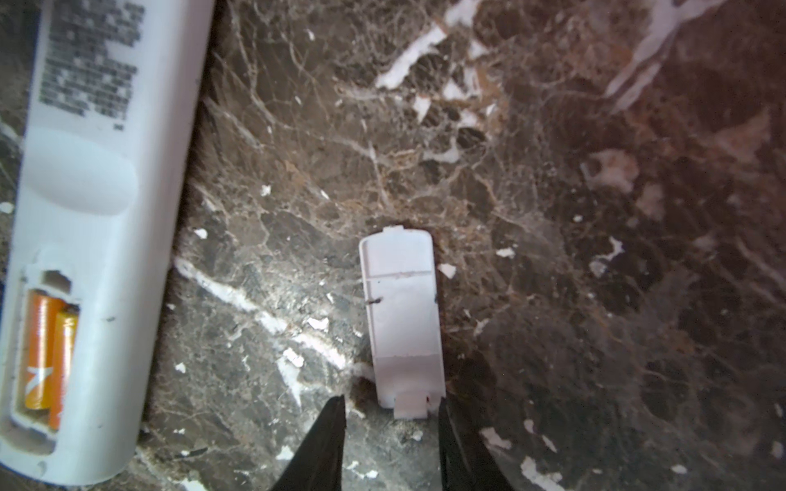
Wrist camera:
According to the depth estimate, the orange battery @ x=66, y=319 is 96 mm from the camera.
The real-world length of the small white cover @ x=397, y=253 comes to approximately 65 mm.
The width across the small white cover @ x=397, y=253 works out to 25 mm.
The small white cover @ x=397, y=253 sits 94 mm from the camera.
